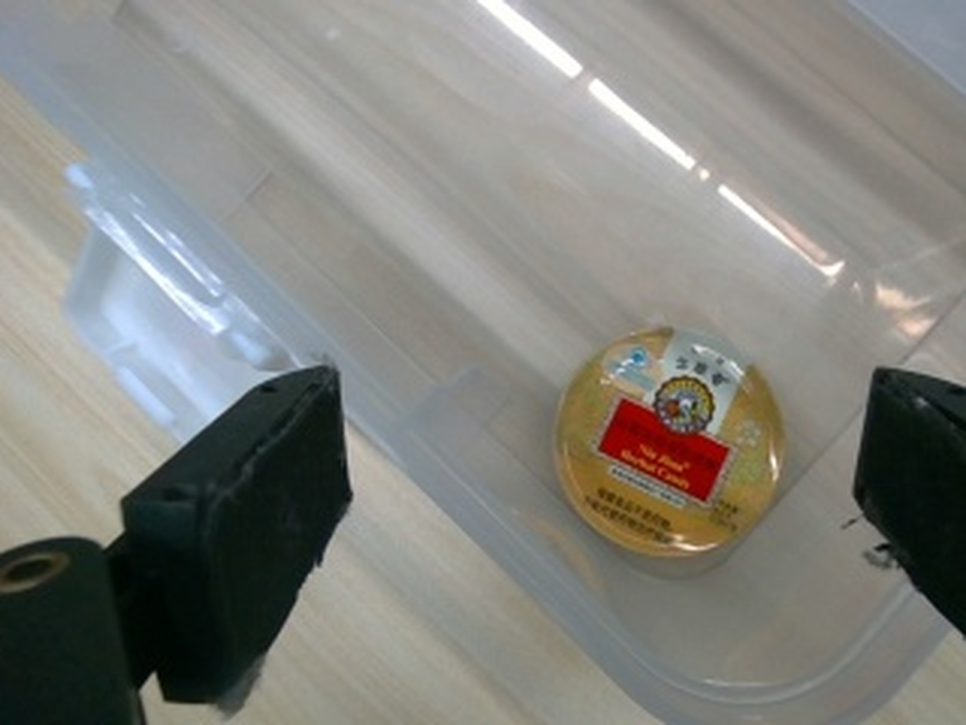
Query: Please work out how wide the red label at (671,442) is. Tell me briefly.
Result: Probably around 1.5 cm.
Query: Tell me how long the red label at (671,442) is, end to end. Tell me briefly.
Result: It's about 3.5 cm long.
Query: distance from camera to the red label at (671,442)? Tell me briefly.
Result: Around 19.5 cm.
